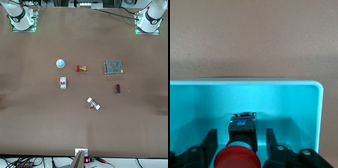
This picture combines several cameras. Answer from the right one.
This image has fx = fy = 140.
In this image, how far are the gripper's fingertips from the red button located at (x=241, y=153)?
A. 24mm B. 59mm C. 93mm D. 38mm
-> B
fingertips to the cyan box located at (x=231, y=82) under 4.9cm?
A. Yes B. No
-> B
